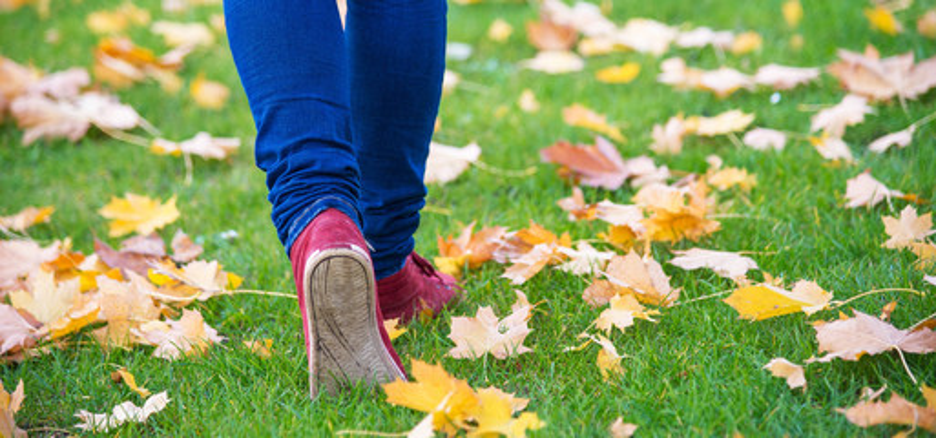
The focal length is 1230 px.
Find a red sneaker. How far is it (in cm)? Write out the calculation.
Location: (340, 307)
Edges: (322, 214), (354, 382)
Apparent size = sqrt((354 - 322)^2 + (382 - 214)^2) = 171 px
Actual size: about 19.8 cm
Depth = focal length * actual size / apparent size = 1230 * 19.8 / 171 = 142.4 cm
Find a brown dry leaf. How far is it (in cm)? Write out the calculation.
Location: (778, 300)
Edges: (727, 303), (831, 296)
Apparent size = sqrt((831 - 727)^2 + (303 - 296)^2) = 104 px
Actual size: about 13.3 cm
Depth = focal length * actual size / apparent size = 1230 * 13.3 / 104 = 157.3 cm
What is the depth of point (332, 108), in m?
1.42
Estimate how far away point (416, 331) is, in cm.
170.5
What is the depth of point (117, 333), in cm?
174.8
